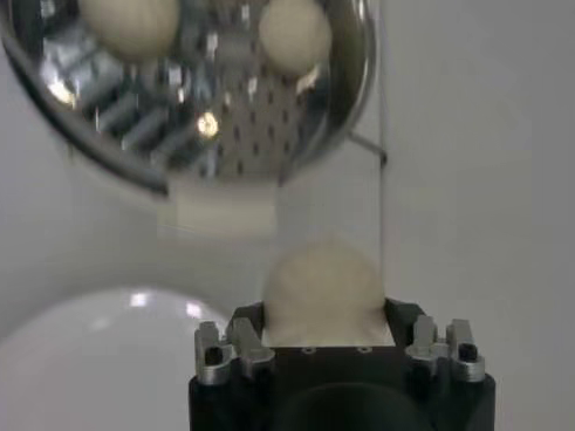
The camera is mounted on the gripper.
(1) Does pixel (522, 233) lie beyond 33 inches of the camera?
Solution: no
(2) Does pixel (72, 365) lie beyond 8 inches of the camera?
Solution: yes
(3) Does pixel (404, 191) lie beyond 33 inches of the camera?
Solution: no
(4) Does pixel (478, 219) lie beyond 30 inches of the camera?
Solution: no
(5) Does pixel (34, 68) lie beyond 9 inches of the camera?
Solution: yes
